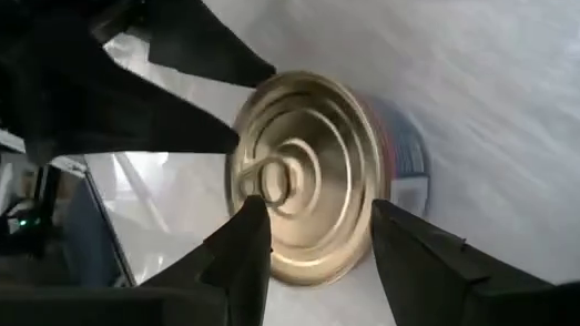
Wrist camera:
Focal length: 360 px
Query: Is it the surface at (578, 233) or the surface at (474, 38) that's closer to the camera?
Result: The nearer one is the surface at (578, 233).
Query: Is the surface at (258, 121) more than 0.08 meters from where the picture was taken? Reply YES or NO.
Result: YES.
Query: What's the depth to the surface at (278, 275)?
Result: That's 0.145 meters.
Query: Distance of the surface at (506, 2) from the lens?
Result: 0.127 meters.
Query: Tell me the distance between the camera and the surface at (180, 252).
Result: Roughly 0.295 meters from the viewpoint.
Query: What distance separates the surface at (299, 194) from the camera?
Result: Estimated at 0.145 meters.
